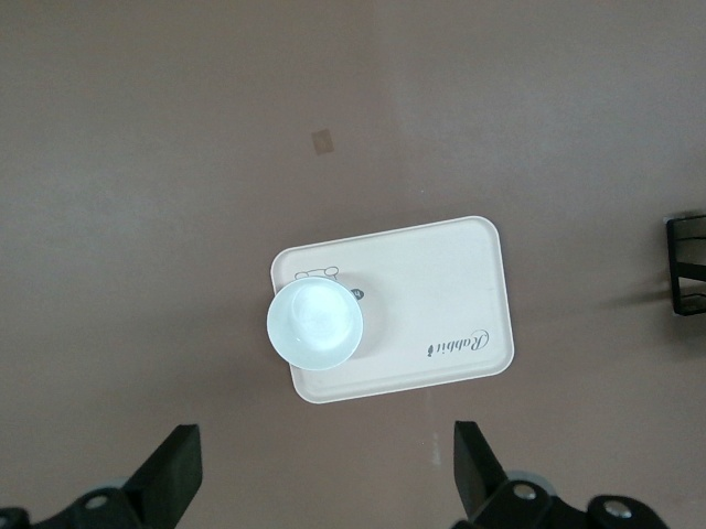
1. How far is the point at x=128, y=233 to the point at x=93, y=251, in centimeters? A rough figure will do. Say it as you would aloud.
six centimetres
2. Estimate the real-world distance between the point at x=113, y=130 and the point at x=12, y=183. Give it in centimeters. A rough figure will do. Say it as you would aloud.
sixteen centimetres
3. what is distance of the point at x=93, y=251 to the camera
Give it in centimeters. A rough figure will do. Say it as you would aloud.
fifty-eight centimetres
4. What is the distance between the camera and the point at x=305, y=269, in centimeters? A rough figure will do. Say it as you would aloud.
fifty-eight centimetres
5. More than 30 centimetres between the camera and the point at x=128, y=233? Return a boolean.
true
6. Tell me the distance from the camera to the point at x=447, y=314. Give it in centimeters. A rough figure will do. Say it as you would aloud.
fifty-eight centimetres
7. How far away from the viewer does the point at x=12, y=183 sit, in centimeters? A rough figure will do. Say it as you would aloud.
fifty-seven centimetres
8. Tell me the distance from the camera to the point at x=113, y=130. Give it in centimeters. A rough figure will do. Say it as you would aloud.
fifty-six centimetres
